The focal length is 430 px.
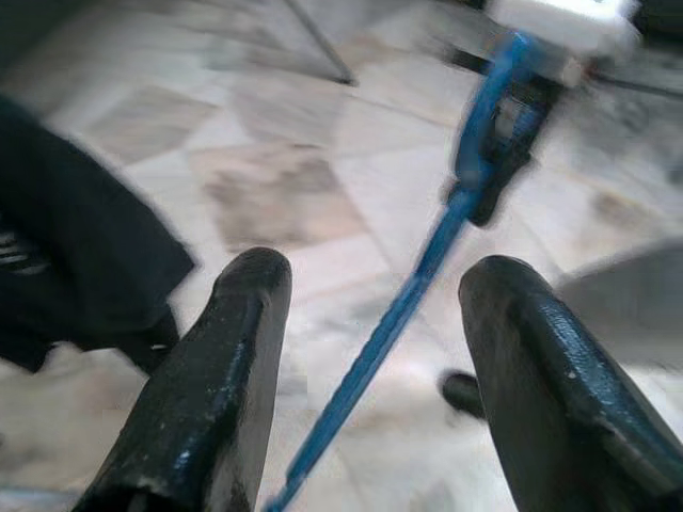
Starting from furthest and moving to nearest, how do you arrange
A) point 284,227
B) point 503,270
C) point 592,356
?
point 284,227
point 503,270
point 592,356

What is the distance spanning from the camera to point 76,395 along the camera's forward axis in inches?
33.85

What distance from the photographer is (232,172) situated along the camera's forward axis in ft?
3.459

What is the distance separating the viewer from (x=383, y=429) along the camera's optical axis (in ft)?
2.556

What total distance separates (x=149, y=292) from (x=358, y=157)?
0.801 meters

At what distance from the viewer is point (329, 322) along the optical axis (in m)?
0.877

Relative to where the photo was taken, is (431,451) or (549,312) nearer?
(549,312)

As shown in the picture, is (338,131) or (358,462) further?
(338,131)

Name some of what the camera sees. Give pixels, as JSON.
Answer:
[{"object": "blue hanger", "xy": [407, 309]}]

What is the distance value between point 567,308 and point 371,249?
87.7cm

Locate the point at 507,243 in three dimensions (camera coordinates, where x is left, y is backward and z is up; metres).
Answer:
(-0.368, -0.944, 0.026)

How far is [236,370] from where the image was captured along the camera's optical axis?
6.0cm

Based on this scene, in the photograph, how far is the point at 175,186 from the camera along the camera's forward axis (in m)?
1.038

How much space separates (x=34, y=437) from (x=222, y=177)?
663mm

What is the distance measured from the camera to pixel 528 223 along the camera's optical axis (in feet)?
3.158

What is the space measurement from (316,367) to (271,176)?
0.476 meters

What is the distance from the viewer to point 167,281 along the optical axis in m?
0.358

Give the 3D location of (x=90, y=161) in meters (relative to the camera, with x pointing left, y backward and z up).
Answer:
(0.161, -0.275, 0.061)
